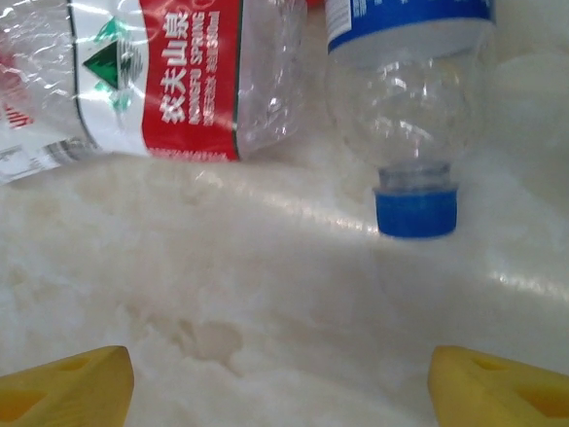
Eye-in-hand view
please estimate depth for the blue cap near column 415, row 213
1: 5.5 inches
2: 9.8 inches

1

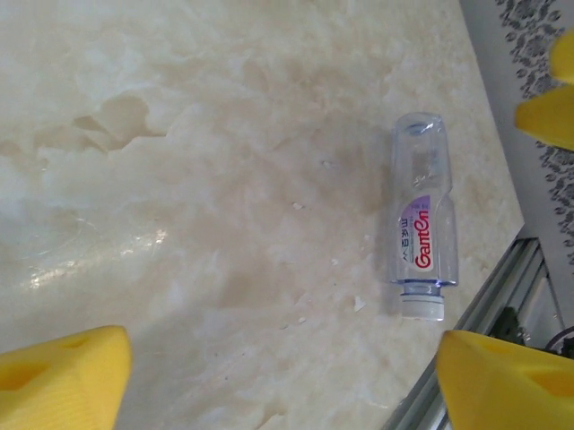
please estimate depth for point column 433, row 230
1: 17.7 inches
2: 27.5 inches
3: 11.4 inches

3

